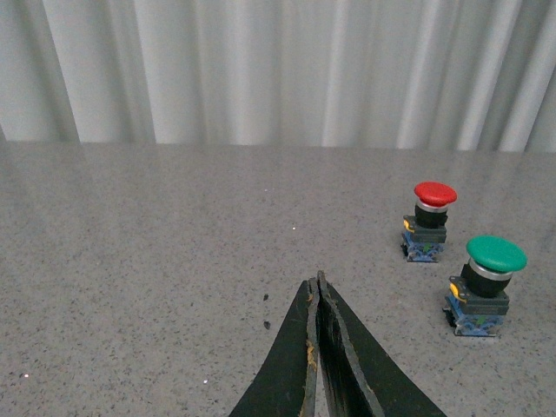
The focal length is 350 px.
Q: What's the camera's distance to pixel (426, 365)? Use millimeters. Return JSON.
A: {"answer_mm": 248}
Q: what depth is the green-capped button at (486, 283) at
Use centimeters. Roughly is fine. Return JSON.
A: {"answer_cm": 24}
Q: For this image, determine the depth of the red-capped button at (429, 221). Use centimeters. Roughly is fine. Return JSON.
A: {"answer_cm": 33}
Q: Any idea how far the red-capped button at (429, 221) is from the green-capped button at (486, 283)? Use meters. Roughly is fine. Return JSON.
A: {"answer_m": 0.10}
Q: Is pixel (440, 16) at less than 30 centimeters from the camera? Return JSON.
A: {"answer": false}
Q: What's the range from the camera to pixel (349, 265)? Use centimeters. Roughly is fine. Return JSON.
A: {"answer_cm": 35}
